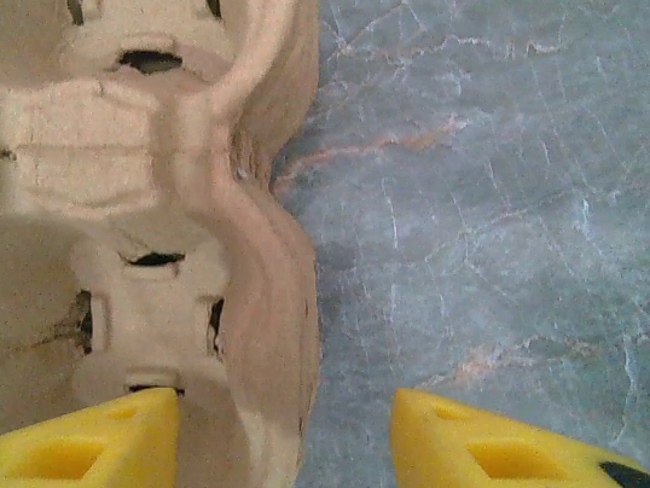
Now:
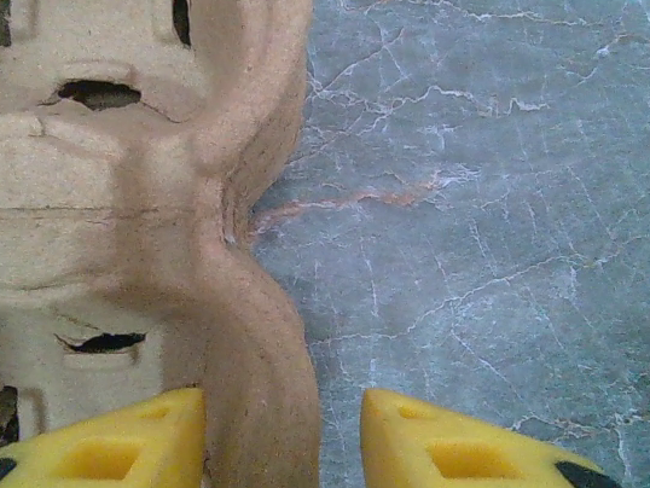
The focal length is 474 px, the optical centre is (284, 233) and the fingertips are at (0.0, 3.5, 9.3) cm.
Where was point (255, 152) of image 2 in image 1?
[263, 105]
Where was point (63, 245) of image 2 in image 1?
[115, 174]
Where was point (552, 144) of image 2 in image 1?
[569, 83]
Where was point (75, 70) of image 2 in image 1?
[131, 43]
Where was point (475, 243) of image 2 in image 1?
[489, 180]
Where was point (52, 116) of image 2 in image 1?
[111, 79]
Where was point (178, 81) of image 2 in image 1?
[211, 49]
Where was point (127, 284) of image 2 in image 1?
[163, 206]
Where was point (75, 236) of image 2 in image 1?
[123, 167]
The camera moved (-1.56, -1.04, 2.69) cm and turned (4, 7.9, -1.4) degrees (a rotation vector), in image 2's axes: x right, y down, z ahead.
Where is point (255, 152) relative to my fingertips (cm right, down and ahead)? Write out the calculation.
Same point in image 1: (263, 105)
Lens distortion: small
Without the rotation = (263, 105) rotated by (-4, -7.9, 1.4) degrees = (200, 137)
Disparity in x = 200 - 255 = -55 px
Pixels from centre = 200 - 284 = -84 px
Depth = (focal length · move right - pixels from centre · move ahead) / disparity = (474 · (-1.56) - (-84) · 2.69) / (-55) = (-739.44 - (-225.96)) / (-55) = -513.48 / (-55) = 9.3 cm
Right of the camera = (x - centre x) · depth / focal length = (255 - 284) · 9.3 / 474 = -0.6 cm
Down from the camera = (y - centre y) · depth / focal length = (152 - 233) · 9.3 / 474 = -1.6 cm
Offset = (right, down, depth) - fingertips = (-0.6, -1.6, 9.3) - (0.0, 3.5, 9.3) = (-0.6, -5.1, 0.0) cm
Would the fingertips close on that exact spot? no
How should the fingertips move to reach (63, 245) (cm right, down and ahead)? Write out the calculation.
Same point in image 1: (115, 174)
Lens distortion: small
Without the rotation = (115, 174) rotated by (-4, -7.9, 1.4) degrees = (40, 200)
Disparity in y = 200 - 245 = -45 px
Pixels from centre = 200 - 233 = -33 px
Depth = (focal length · move down - pixels from centre · move ahead) / disparity = (474 · (-1.04) - (-33) · 2.69) / (-45) = (-492.96 - (-88.77)) / (-45) = -404.19 / (-45) = 9.0 cm
Right of the camera = (x - centre x) · depth / focal length = (63 - 284) · 9.0 / 474 = -4.2 cm
Down from the camera = (y - centre y) · depth / focal length = (245 - 233) · 9.0 / 474 = 0.2 cm
Offset = (right, down, depth) - fingertips = (-4.2, 0.2, 9.0) - (0.0, 3.5, 9.3) = (-4.2, -3.3, -0.3) cm
Would the fingertips close on that exact spot? no
